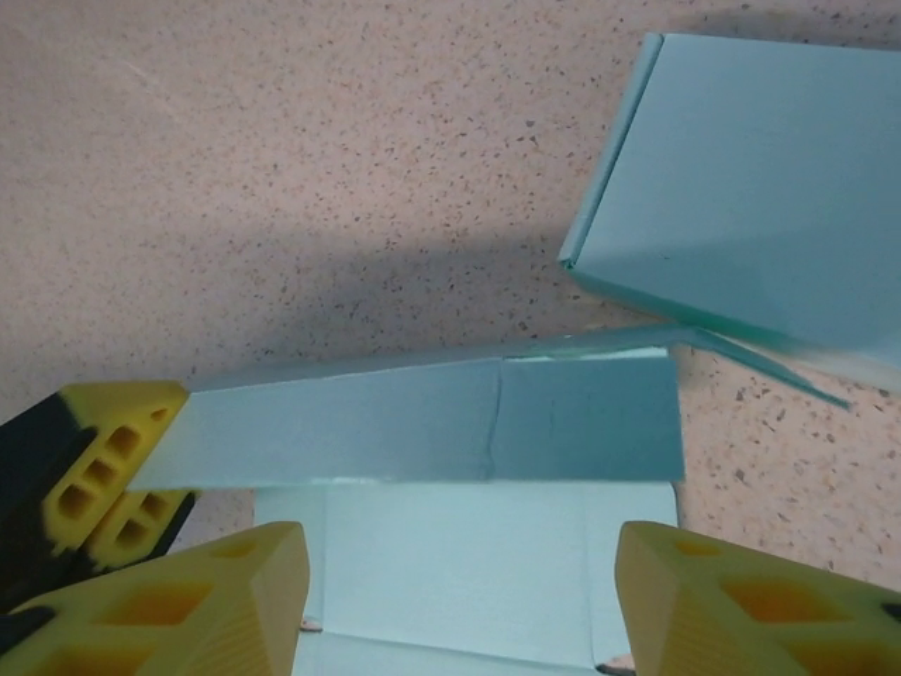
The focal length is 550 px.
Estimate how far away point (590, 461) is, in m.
0.125
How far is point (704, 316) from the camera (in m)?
0.201
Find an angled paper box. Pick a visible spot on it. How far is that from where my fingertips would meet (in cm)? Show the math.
Where the fingertips would meet: at (460, 548), depth ≈ 9.3 cm
Angled paper box: at (739, 217), depth ≈ 19.5 cm
Forward = object depth - fingertip depth = 19.5 - 9.3 = 10.2 cm
Right of the fingertips ≈ 10.1 cm
Down from the fingertips ≈ -8.0 cm
Straight-line distance = sqrt(forward^2 + right^2 + down^2) = sqrt(10.2^2 + 10.1^2 + (-8.0)^2) = 16.4 cm
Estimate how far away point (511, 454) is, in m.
0.133
